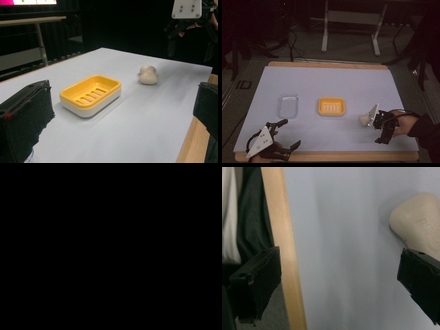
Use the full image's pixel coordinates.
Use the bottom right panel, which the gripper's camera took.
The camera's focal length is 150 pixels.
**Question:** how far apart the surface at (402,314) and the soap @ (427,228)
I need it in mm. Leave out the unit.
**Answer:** 123

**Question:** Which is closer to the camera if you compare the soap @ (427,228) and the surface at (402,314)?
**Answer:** soap @ (427,228)

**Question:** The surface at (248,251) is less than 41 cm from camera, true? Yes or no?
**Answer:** yes

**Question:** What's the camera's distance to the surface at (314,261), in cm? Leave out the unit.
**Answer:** 18.7

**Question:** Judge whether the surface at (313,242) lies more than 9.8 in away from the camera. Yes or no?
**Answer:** no

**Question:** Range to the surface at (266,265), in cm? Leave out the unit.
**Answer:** 6.7

